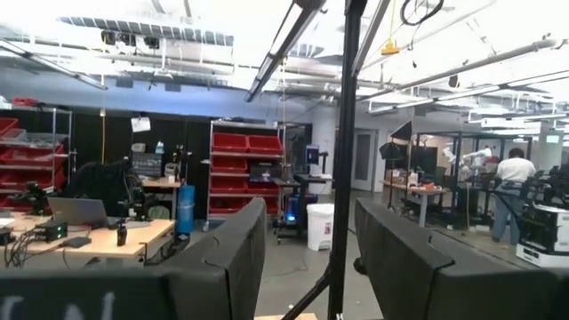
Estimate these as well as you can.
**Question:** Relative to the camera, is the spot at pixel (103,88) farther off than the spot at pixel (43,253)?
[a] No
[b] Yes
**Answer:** b

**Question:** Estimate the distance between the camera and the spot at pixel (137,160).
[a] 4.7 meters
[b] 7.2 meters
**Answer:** a

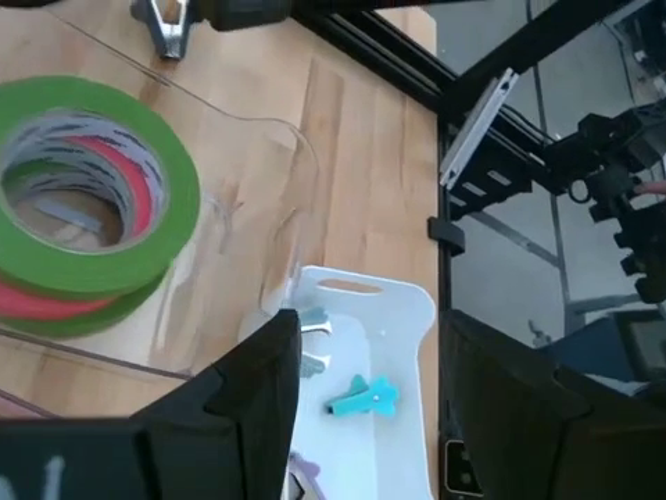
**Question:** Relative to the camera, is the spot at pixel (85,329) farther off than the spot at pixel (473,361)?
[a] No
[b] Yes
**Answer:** b

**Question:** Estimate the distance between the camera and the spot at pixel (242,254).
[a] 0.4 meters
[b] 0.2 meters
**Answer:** a

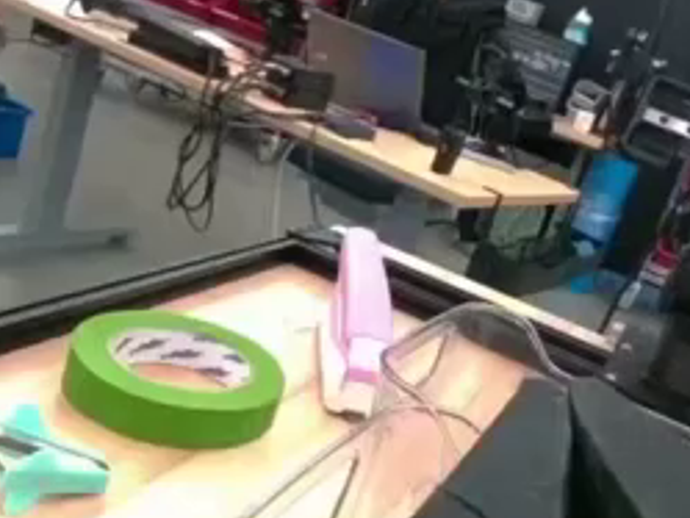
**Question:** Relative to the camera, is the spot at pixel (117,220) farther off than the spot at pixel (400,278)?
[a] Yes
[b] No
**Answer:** a

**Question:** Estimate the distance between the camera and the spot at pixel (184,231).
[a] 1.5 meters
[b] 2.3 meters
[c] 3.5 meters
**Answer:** c

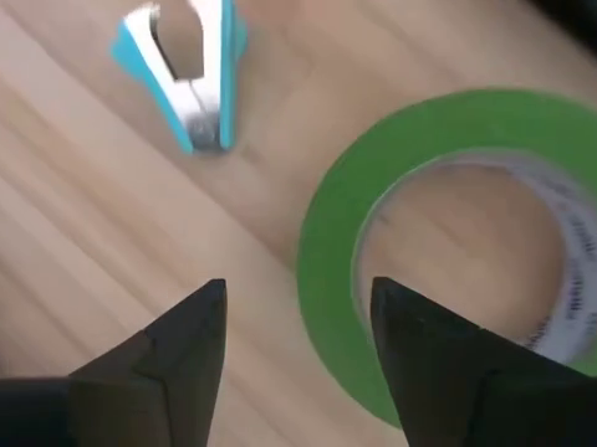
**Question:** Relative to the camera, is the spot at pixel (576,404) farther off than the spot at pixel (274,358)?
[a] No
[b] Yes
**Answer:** a

